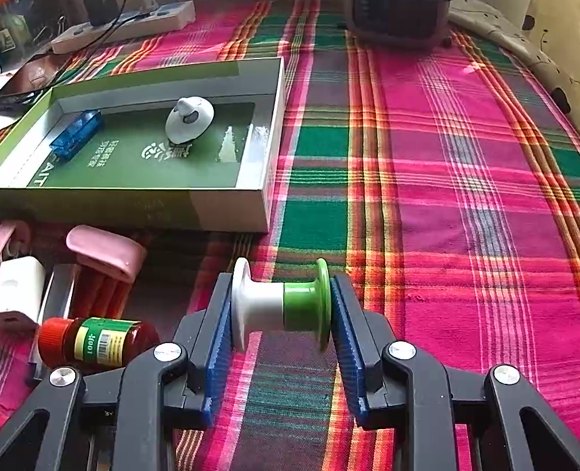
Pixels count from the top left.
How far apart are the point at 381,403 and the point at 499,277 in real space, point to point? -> 134 mm.
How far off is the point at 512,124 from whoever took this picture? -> 247 mm.
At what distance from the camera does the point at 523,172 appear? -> 212 mm.
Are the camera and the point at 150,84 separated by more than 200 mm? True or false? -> True.
